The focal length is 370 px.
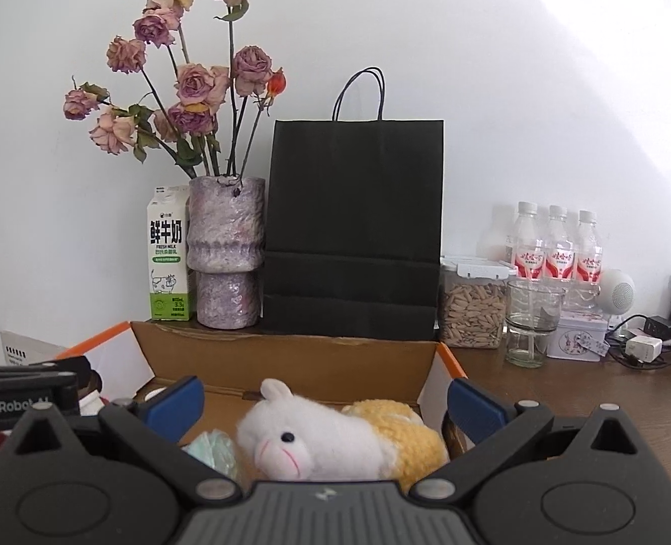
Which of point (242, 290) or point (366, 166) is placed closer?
point (366, 166)

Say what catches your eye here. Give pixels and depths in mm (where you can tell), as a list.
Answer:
- whole white-and-yellow plush toy (327, 436): 178 mm
- clear glass (533, 320)

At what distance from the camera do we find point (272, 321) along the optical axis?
0.559 meters

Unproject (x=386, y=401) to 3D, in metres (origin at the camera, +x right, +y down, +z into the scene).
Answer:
(0.036, 0.091, 0.252)

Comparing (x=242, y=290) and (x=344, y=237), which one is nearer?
(x=344, y=237)

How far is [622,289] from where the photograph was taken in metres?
0.510

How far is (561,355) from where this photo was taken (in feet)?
1.563

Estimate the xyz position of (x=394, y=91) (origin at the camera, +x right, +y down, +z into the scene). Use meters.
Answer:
(0.102, -0.315, 0.591)

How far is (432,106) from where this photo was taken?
58.6 centimetres

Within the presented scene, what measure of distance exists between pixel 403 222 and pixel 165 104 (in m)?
0.530

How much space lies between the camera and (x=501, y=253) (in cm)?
60.4

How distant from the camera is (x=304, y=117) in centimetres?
61.8

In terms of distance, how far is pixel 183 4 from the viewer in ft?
1.380

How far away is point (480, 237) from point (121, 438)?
62.7cm

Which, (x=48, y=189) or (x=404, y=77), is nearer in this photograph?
(x=404, y=77)

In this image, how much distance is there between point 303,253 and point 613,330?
1.838 feet

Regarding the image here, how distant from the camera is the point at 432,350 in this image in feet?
1.125

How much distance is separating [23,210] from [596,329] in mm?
1313
